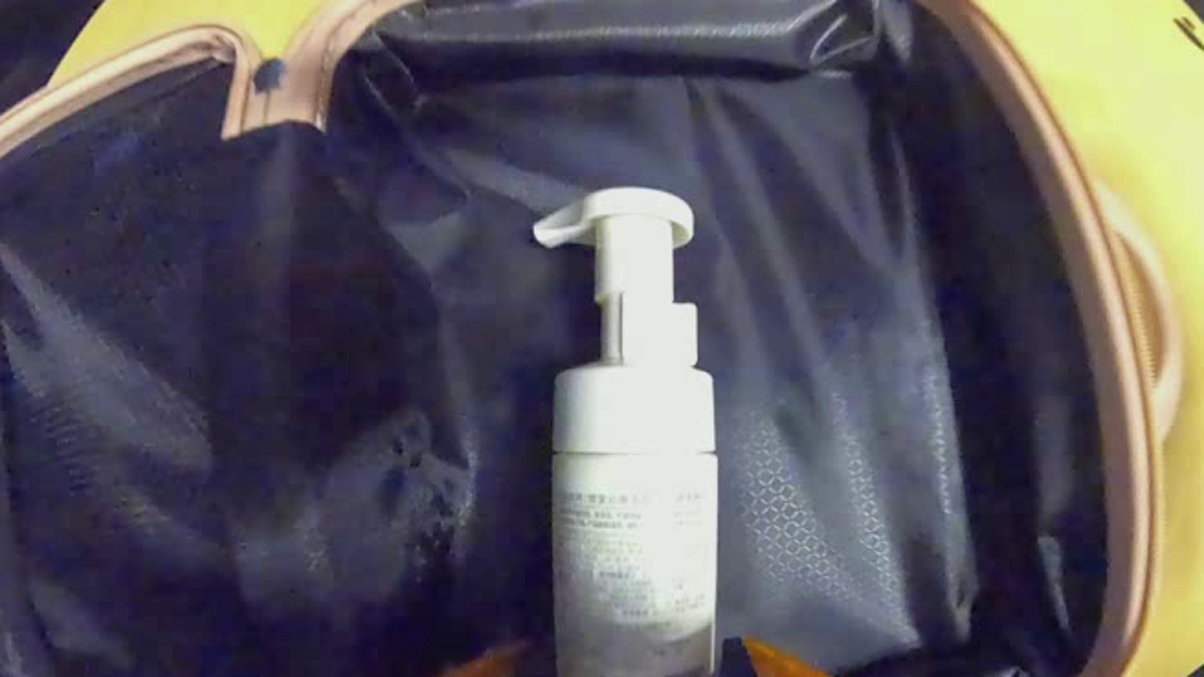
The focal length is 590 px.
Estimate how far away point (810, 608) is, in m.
0.180
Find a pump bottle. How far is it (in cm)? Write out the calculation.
Pixel: (632, 529)
Opposite edges: (553, 485), (718, 477)
Apparent size = √((718 − 553)² + (485 − 477)²) = 165 px
Actual size ≈ 3.8 cm
Depth = focal length × actual size ÷ apparent size = 590 × 3.8 ÷ 165 = 13.6 cm
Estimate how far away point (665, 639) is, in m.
0.122
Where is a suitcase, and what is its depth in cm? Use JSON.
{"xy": [1129, 327], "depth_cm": 13.1}
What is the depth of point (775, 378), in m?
0.188
